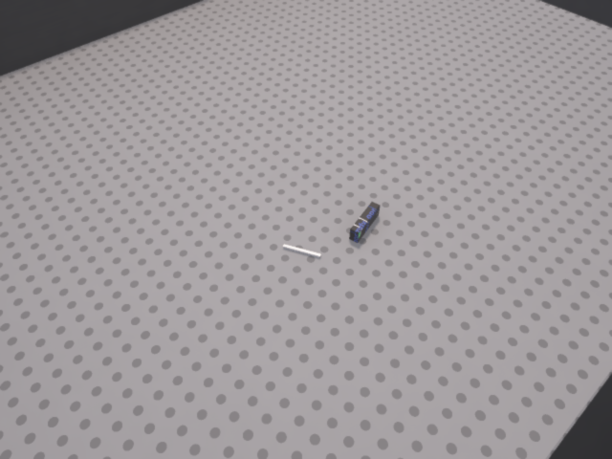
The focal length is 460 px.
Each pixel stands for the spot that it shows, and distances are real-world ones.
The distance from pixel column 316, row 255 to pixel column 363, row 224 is 6.3 centimetres.
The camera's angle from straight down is 39 degrees.
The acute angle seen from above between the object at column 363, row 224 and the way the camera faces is 35 degrees.
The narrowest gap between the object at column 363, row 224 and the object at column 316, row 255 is 3.9 centimetres.
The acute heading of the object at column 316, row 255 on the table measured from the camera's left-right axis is 19 degrees.
